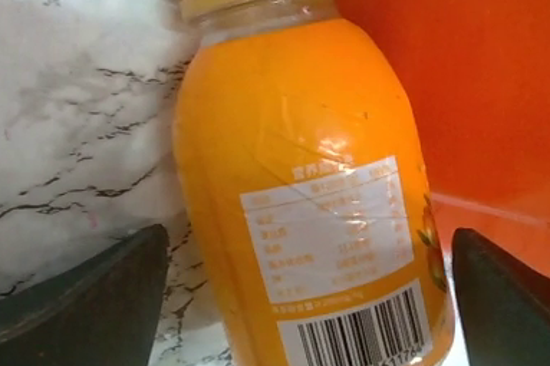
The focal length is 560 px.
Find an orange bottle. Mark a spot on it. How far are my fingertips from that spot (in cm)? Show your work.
Where the fingertips would meet: pixel (308, 239), depth: about 14.9 cm
Orange bottle: pixel (295, 138), depth: about 12.0 cm
Ahead = object depth - fingertip depth = 12.0 - 14.9 = -2.9 cm
Right of the fingertips: about -0.1 cm
Down from the fingertips: about -2.5 cm
Distance = sqrt(ahead^2 + right^2 + down^2) = sqrt((-2.9)^2 + (-0.1)^2 + (-2.5)^2) = 3.8 cm
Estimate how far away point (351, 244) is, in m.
0.12
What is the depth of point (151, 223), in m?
0.15
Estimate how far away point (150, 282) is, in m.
0.13
